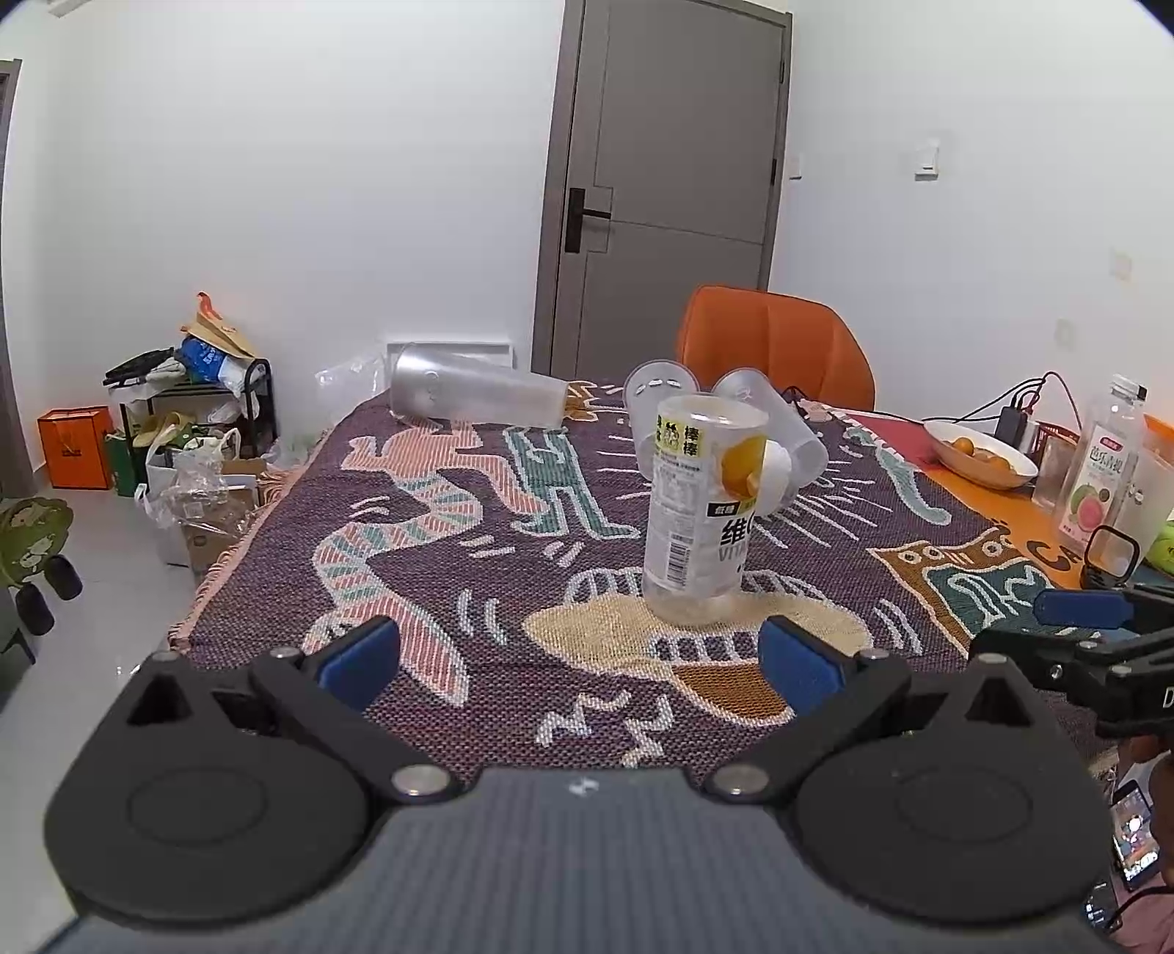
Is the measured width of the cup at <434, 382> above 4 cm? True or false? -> True
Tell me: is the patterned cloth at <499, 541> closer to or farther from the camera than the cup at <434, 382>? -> Closer
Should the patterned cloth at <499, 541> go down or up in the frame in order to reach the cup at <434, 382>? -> Up
